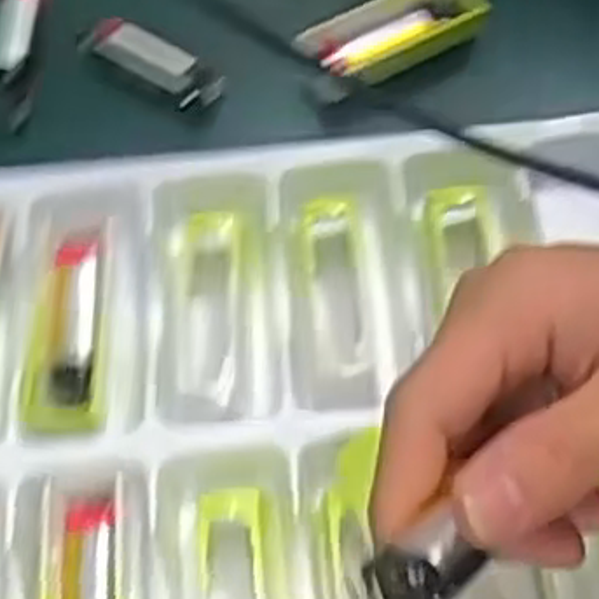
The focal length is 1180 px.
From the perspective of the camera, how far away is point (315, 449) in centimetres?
43.2

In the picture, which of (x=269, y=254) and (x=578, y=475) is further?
(x=269, y=254)

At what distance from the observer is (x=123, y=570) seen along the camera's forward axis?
42.2cm

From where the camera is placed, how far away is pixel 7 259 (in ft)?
1.55

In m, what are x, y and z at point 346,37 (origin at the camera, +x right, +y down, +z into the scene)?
(0.020, -0.112, 0.495)

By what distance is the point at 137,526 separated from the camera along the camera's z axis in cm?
42.6

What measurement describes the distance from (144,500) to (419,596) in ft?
0.62

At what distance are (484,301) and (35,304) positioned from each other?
228 millimetres

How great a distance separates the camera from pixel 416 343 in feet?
1.44

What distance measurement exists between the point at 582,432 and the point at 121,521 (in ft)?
0.68

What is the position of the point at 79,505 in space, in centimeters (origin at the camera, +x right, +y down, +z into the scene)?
(-7.7, 7.1, 42.8)

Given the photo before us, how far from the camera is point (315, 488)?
43.7cm

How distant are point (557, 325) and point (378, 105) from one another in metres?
0.27

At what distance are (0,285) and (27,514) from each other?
0.309 ft

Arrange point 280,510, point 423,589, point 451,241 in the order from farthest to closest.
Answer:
point 451,241
point 280,510
point 423,589

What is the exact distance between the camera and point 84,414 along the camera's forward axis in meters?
0.44

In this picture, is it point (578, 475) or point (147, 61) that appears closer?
point (578, 475)

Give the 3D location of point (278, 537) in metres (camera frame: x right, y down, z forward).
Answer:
(-0.007, 0.083, 0.426)

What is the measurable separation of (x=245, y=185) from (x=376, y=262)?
0.07 meters

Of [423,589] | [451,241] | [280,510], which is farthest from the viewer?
[451,241]

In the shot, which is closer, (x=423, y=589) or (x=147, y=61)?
(x=423, y=589)

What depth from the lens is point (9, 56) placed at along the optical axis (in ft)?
1.67

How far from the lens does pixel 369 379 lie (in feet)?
1.44
